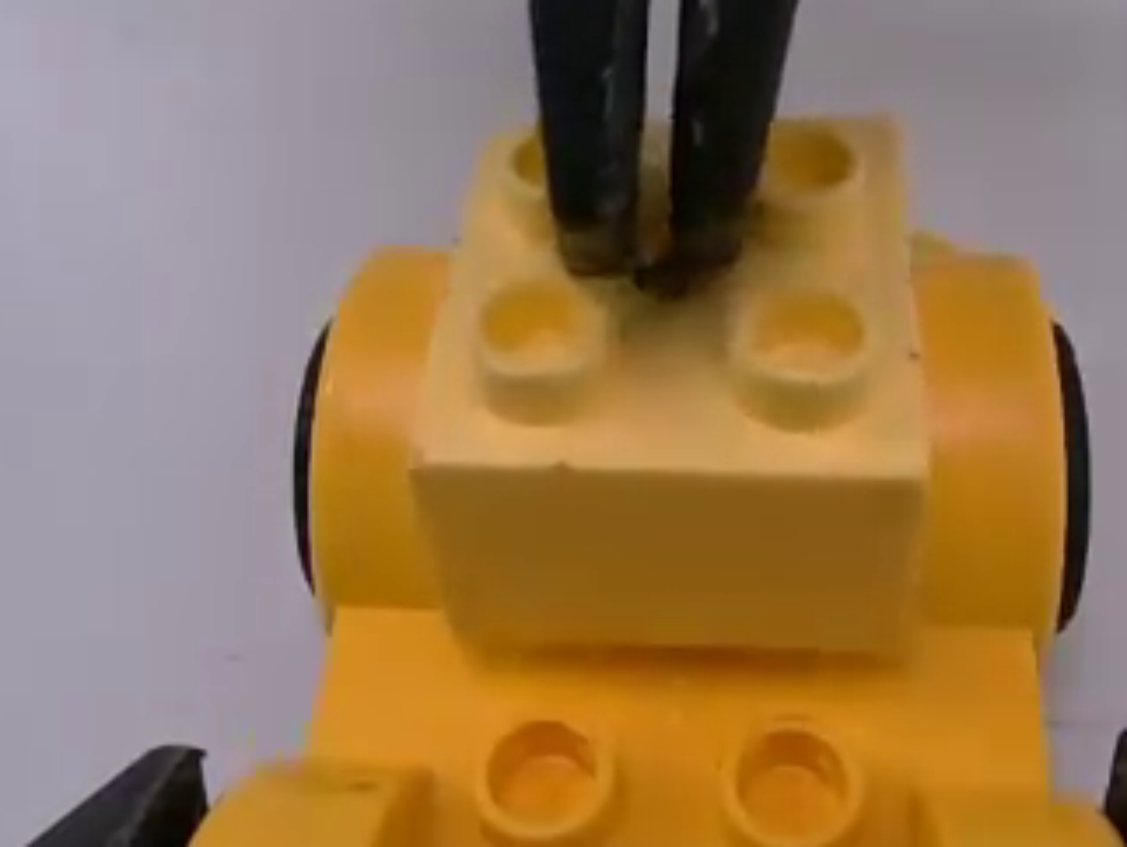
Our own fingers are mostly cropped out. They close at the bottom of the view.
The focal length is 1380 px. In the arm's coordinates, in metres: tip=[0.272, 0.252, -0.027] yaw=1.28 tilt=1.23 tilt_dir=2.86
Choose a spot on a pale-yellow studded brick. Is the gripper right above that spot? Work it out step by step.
Pale-yellow studded brick: pixel (673, 554)
Where the gripper would land: (661, 820)
Error right in the picture ≈ 0.002 m
Error up in the picture ≈ 0.008 m
Picture right, in the arm's axes = (cos(yaw), sin(yaw)) = (cos(1.28), sin(1.28)) = (0.287, 0.958)
Picture up, in the arm's axes = (-sin(yaw), cos(yaw)) = (-0.958, 0.287)
Move = error right · picture right + error up · picture up = 0.002 · (0.287, 0.958) + 0.008 · (-0.958, 0.287) = (-0.007, 0.004) m
Goal = tip + move = (0.272, 0.252) + (-0.007, 0.004) = (0.265, 0.256) m
Distance to move = √((-0.007)² + 0.004²) = 0.008 m
Lined up (within 0.02 m)? 0.008 < 0.02, so yes
